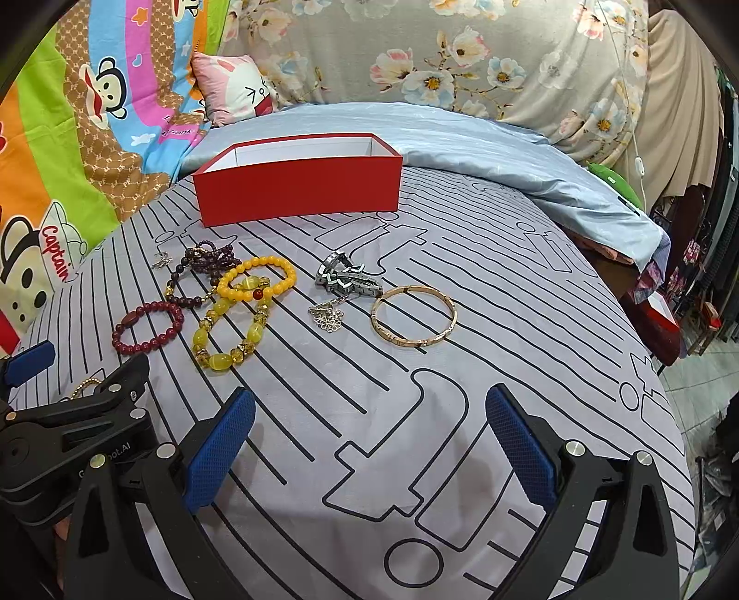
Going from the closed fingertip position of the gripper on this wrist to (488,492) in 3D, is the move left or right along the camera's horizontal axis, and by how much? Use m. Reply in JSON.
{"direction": "right", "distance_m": 0.056}

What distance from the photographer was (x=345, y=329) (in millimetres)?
185

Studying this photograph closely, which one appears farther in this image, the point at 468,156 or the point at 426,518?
the point at 468,156

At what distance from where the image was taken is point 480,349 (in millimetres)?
175

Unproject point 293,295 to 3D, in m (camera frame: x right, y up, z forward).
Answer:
(-0.058, 0.011, 0.206)

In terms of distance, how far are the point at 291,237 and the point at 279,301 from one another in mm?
90

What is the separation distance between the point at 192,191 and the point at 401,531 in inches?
19.83

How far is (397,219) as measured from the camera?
0.298 meters

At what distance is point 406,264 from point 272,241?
0.423ft

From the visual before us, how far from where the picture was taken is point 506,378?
0.159 metres

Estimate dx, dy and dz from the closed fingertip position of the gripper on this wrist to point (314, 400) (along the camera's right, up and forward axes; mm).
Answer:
(-32, -12, 17)

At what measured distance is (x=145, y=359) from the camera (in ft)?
0.419

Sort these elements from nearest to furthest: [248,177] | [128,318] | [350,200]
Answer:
[128,318], [248,177], [350,200]

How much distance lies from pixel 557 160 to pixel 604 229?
505 millimetres

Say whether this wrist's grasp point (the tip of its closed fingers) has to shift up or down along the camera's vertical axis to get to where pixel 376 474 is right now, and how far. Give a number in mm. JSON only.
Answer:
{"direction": "down", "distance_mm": 40}

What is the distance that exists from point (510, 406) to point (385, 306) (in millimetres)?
122

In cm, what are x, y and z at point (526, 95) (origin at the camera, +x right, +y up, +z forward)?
(66.2, 91.7, 82.0)

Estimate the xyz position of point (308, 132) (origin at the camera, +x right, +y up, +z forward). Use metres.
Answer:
(-0.140, 0.400, 0.540)

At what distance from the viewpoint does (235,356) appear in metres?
0.156

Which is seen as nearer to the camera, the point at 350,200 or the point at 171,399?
the point at 171,399

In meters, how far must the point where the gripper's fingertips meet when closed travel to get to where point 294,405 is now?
0.047

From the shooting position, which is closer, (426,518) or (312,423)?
(426,518)

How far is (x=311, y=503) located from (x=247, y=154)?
46.6 cm

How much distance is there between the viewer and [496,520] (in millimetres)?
98

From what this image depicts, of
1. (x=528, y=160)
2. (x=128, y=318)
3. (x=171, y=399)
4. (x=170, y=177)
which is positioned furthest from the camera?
(x=528, y=160)

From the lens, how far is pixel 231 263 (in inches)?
8.68

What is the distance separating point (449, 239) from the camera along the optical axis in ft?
0.898
